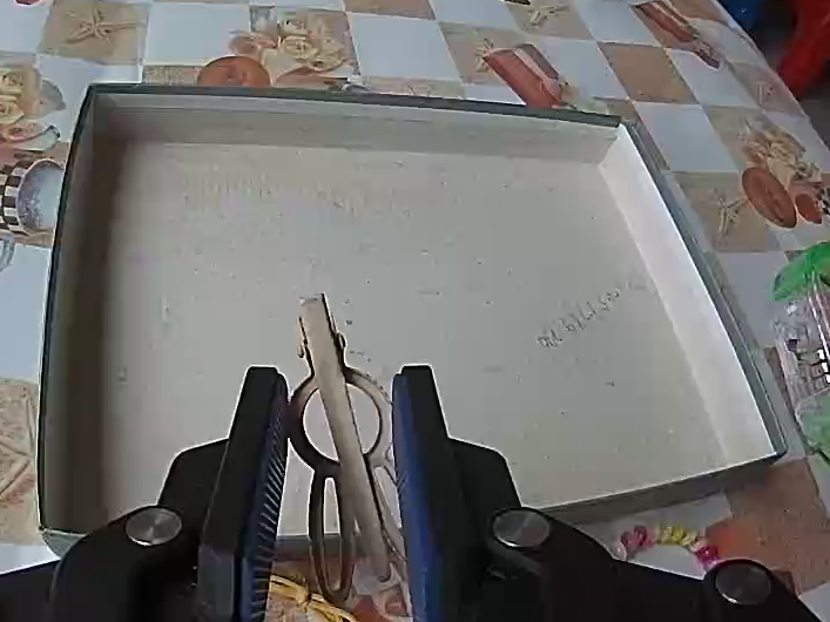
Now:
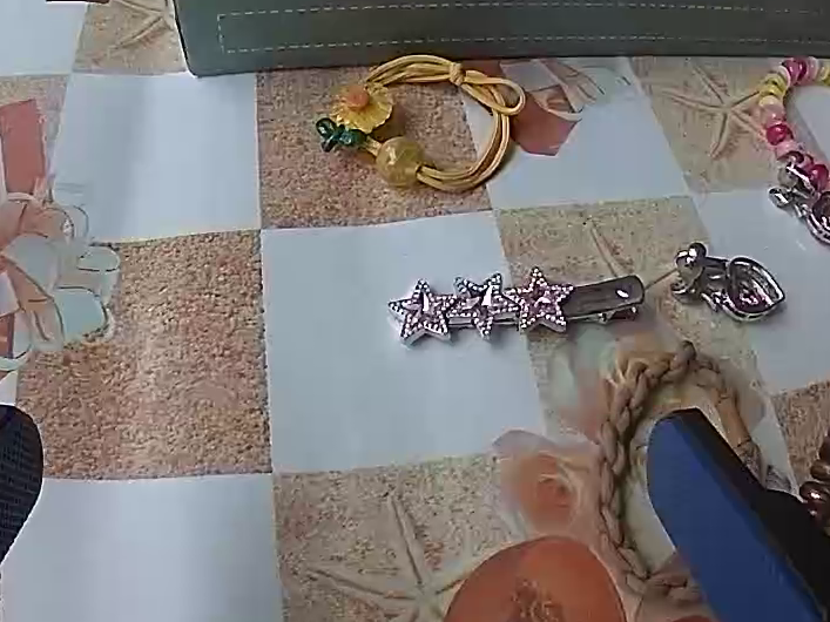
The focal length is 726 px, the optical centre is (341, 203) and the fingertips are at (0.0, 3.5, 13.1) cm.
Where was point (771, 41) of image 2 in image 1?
[618, 513]
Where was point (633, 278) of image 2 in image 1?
out of view
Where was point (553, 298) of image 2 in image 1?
out of view
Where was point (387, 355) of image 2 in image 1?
out of view
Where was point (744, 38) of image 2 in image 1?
[591, 518]
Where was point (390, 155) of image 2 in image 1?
out of view
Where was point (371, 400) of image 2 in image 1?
out of view
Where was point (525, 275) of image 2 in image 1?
out of view
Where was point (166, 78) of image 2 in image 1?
[34, 549]
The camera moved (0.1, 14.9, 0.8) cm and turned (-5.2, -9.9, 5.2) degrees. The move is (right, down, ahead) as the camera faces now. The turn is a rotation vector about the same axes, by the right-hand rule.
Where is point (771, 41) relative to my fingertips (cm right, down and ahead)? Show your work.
Same point in image 1: (618, 513)
Lens distortion: too large to triangulate
Estimated depth ≈ 23.2 cm
Right of the camera ≈ 16.1 cm
Down from the camera ≈ -6.0 cm
From the fingertips = (right, down, depth) - fingertips = (16.1, -6.0, 23.2) - (0.0, 3.5, 13.1) = (16.1, -9.5, 10.1) cm
Between the fingers? no
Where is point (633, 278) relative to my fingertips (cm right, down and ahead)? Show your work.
Same point in image 1: out of view, so can't triangulate
Estimated depth ≈ 17.1 cm
Right of the camera ≈ 7.3 cm
Down from the camera ≈ 1.9 cm
From the fingertips = (right, down, depth) - fingertips = (7.3, 1.9, 17.1) - (0.0, 3.5, 13.1) = (7.3, -1.6, 4.0) cm
Between the fingers? no
